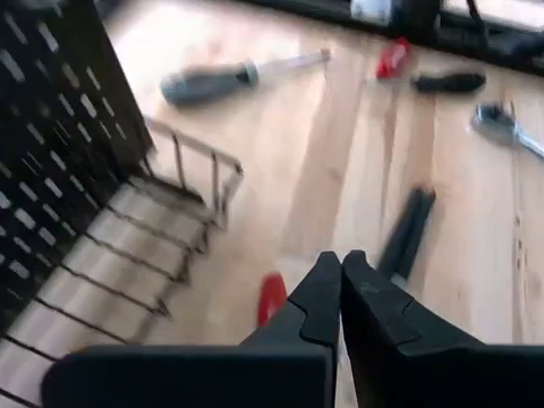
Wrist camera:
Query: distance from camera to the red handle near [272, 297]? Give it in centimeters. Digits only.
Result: 29.9
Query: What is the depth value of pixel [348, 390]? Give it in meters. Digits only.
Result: 0.267
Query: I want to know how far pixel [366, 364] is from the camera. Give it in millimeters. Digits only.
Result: 73
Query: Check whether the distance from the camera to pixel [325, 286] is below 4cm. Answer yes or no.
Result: no
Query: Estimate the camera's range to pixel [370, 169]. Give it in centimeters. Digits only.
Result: 36.7
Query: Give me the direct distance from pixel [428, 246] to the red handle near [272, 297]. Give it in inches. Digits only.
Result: 5.9
